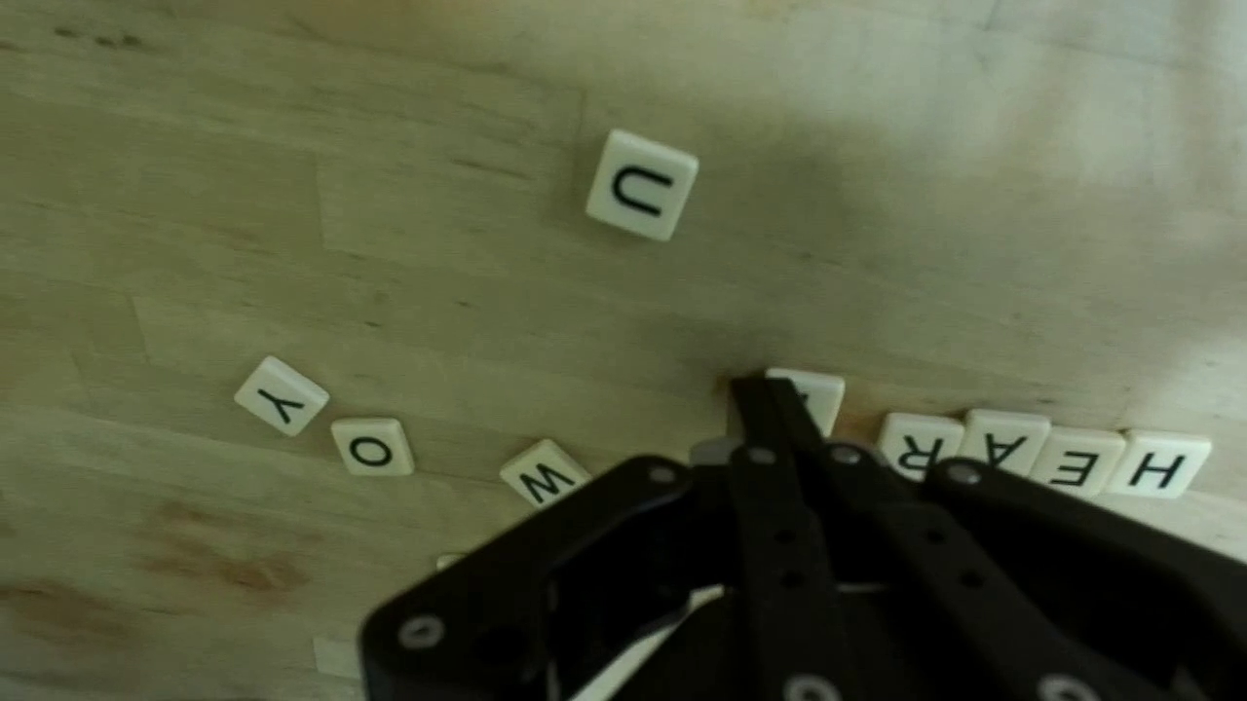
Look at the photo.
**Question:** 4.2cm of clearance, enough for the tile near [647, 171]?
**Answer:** yes

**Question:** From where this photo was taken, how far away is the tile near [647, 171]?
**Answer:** That's 0.142m.

